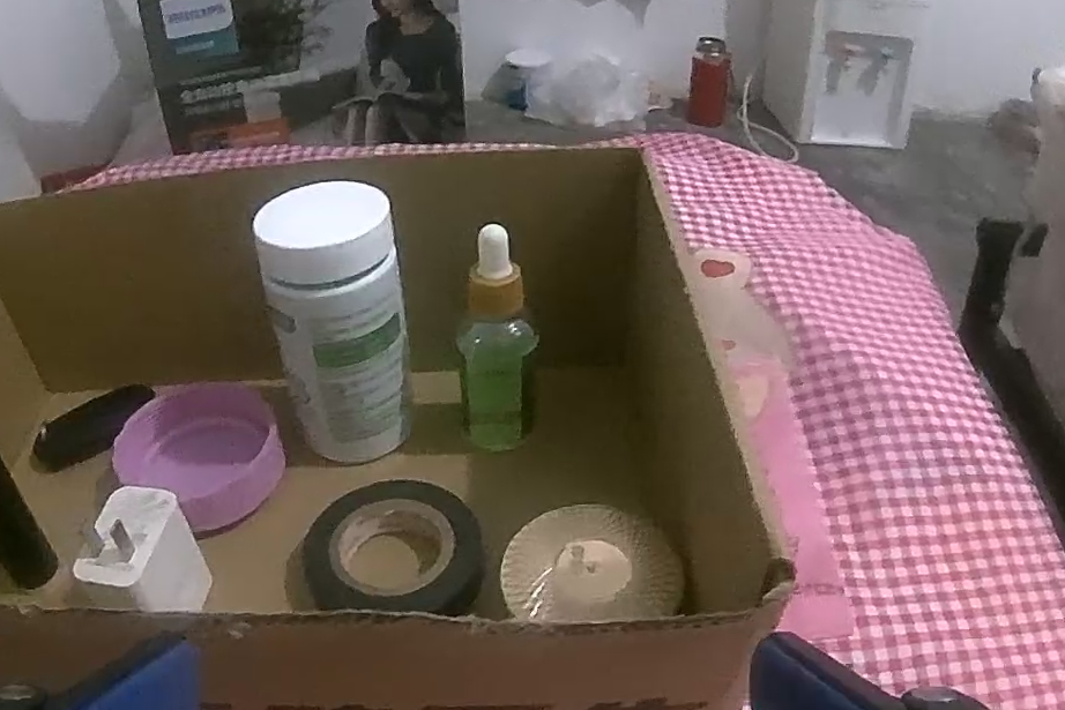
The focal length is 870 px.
To push the white bottle at [334, 330] away from the white charger plug, should I put my hand on the left or right side of the white bottle at [334, 330], as seen from the camera?
[A] right
[B] left
Answer:
B
If a text caption were centered exactly between the black tape roll and the purple lid, on which side of the caption would the black tape roll be: left or right?
[A] left
[B] right
Answer:
B
In a mirrored copy of this image, which would be further left, the purple lid or the black tape roll?
[A] the black tape roll
[B] the purple lid
Answer:
A
Does the right side of the frame lie nearer to the white charger plug than the left side does?
[A] no
[B] yes
Answer:
A
Sorting the image centre and the white bottle at [334, 330] by x descending, which comes first, the centre or the object?
[A] the centre
[B] the object
Answer:
A
